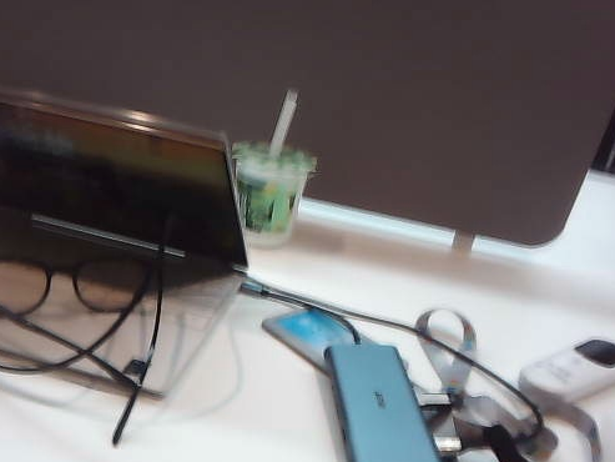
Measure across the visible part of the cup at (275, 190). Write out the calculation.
True span: about 9.4 cm
Edge pixels: (275, 156), (275, 245)
Span in pixels = 245 - 156 = 89 px
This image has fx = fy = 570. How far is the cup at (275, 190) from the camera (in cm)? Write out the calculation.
Distance = focal length * true span / span in pixels = 570 * 9.4 / 89 = 60.2 cm
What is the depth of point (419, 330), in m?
0.504
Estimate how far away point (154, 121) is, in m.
0.373
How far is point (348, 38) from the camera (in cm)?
62.6
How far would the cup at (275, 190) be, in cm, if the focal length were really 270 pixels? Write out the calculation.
Distance = focal length * true span / span in pixels = 270 * 9.4 / 89 = 28.5 cm
